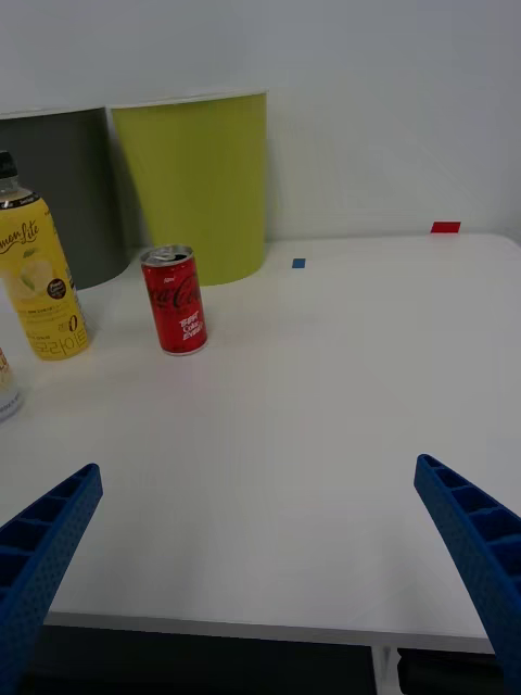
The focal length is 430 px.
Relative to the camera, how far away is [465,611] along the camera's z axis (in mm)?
223

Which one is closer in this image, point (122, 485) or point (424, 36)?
point (122, 485)

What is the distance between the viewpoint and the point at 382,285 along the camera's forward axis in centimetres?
55.0

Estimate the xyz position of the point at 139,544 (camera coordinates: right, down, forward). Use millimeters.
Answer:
(-77, 126, 271)

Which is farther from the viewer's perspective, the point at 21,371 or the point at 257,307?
the point at 257,307

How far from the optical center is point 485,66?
0.553 m

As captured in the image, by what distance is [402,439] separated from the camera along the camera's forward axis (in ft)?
1.078

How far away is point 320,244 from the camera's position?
0.686 m

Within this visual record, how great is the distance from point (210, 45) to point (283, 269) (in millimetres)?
316

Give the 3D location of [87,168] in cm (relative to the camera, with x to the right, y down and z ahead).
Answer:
(-22.4, -23.5, 55.2)

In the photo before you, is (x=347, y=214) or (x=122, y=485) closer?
(x=122, y=485)

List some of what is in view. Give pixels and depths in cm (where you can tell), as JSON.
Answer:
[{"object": "white table", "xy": [327, 413], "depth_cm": 36.0}, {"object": "light green bin", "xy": [195, 186], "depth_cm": 51.5}, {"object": "orange-yellow can", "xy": [5, 386]}, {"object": "gray bin", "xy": [55, 197], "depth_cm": 53.3}, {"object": "red can", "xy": [177, 301], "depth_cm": 41.5}, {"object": "yellow plastic bottle", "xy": [41, 288], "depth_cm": 41.3}]

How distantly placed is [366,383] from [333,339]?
81mm

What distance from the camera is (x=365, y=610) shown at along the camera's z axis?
0.748ft

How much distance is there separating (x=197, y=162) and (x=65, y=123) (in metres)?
0.167

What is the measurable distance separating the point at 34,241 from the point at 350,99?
461 mm

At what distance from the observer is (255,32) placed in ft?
1.818

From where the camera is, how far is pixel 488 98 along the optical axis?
573 millimetres
